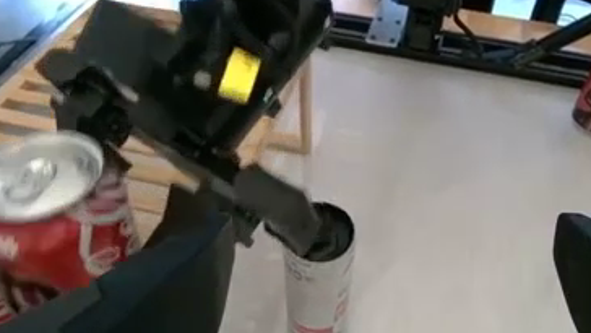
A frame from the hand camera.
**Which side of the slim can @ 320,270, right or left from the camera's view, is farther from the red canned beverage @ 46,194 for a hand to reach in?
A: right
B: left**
A

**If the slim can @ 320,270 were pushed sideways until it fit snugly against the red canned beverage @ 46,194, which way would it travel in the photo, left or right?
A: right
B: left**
B

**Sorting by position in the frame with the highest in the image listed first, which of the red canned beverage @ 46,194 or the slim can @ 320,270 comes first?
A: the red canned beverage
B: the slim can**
A

